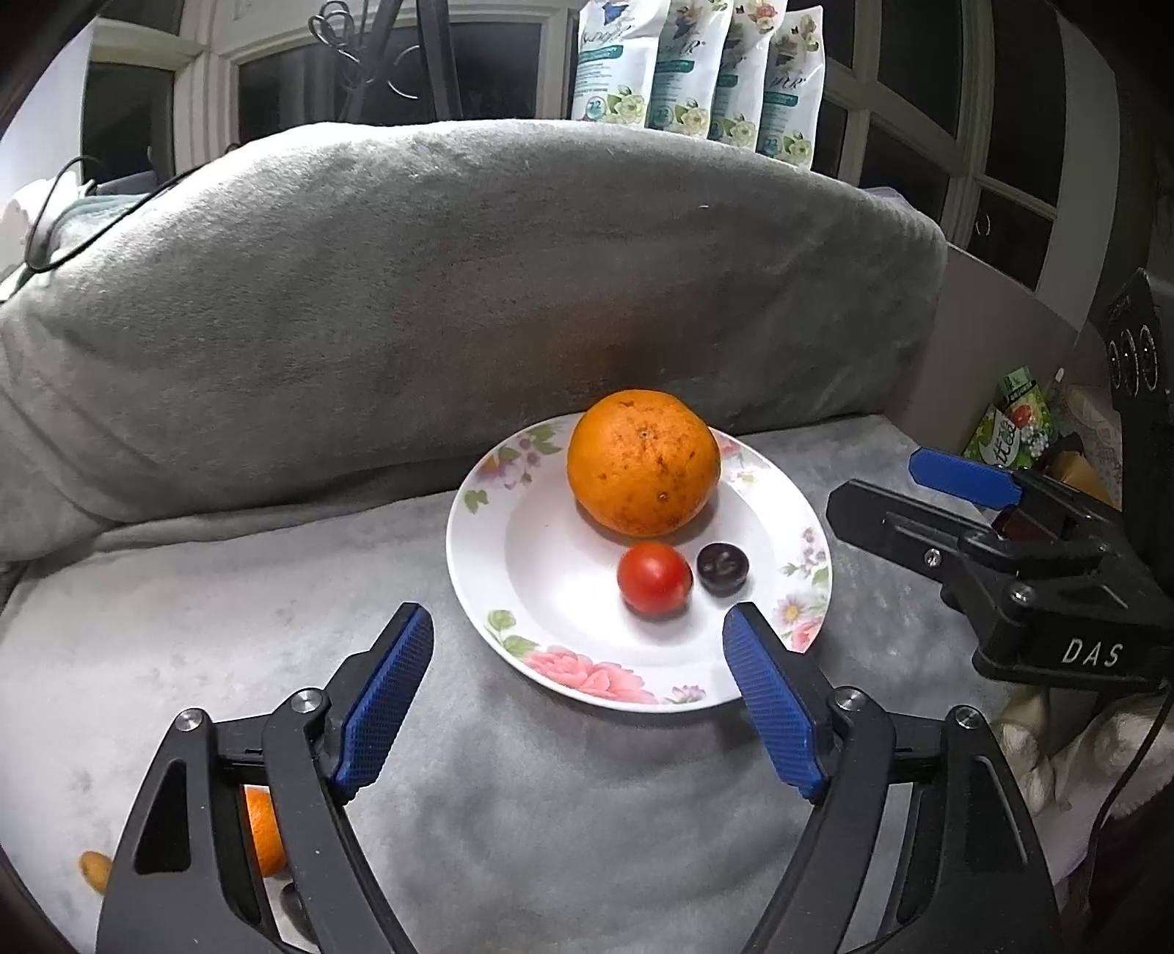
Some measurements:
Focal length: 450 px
Tell which is farther away: the white floral plate or the tall grey cushion.

white floral plate

In this image, is the red tomato narrower than 6 centimetres?

yes

Find the real distance, not the image one, between the red tomato at column 654, row 577 and the tall grey cushion at column 439, row 293. I need it in cm. Leave out the unit.

14.9

Guess how far the dark plum is from the lens. I need it in cm. Leave out the unit.

19.7

